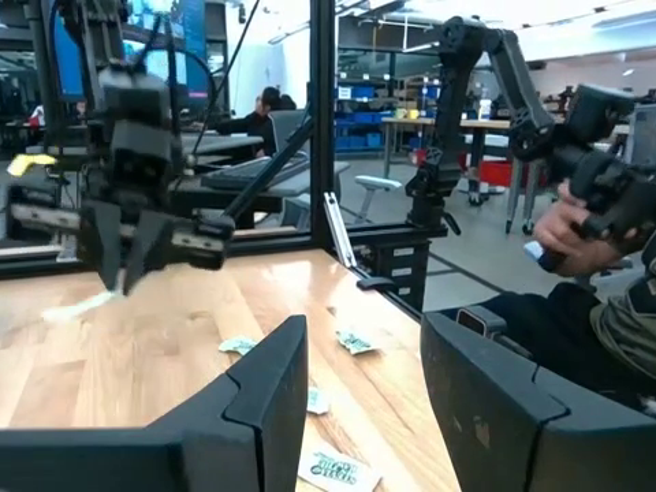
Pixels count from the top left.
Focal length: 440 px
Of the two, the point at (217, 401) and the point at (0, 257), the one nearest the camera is the point at (217, 401).
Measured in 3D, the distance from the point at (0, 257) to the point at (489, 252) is 3.28 metres.
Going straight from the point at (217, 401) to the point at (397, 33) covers 5.51 metres.
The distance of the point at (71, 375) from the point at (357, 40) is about 5.14 metres.
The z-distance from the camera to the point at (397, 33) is 4.96 metres.
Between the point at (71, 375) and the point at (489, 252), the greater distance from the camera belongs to the point at (489, 252).
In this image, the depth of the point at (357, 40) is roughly 4.93 metres.
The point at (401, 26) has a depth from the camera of 4.95 metres.
